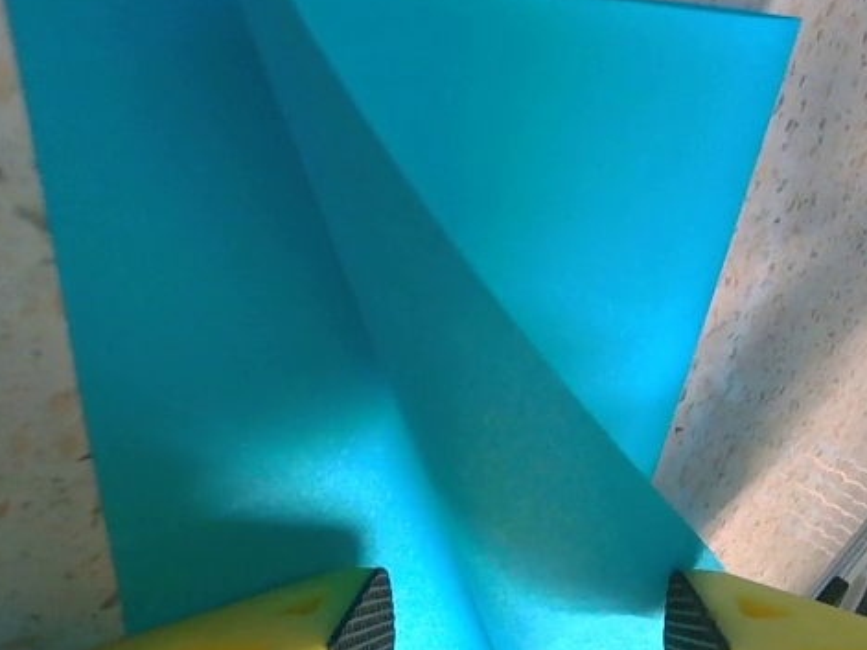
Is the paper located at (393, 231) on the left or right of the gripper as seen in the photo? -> left
